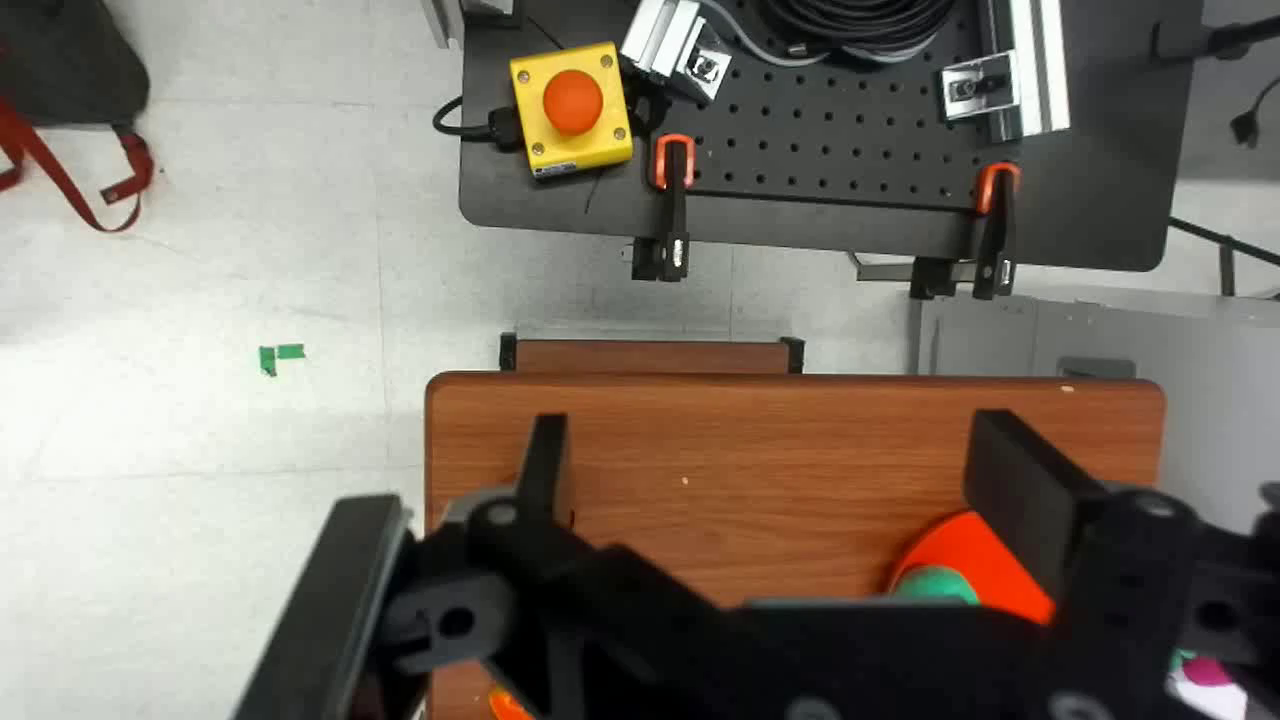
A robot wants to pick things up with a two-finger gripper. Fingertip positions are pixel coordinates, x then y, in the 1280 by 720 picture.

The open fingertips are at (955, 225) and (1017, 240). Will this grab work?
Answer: Yes

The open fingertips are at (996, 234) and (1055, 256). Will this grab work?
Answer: No

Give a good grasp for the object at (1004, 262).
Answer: [[949, 220], [1021, 235]]

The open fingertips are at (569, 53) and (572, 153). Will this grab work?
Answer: Yes

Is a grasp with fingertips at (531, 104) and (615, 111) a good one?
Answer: Yes

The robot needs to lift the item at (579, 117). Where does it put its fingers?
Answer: [[530, 93], [616, 114]]

